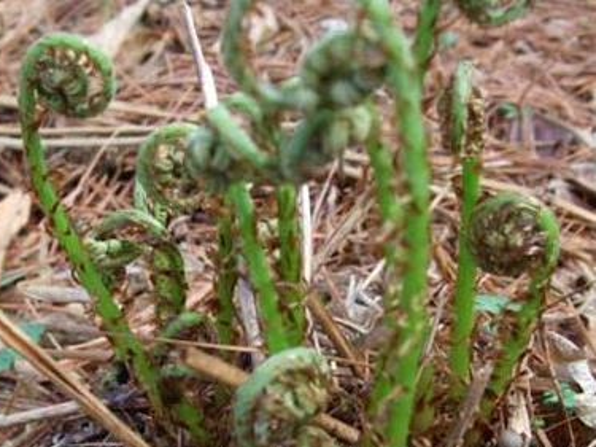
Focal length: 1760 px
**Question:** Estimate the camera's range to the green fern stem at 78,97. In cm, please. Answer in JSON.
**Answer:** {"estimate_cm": 49.6}

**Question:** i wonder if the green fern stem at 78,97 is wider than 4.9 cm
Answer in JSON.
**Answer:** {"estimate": false}

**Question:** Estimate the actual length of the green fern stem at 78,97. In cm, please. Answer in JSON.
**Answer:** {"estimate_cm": 11.1}

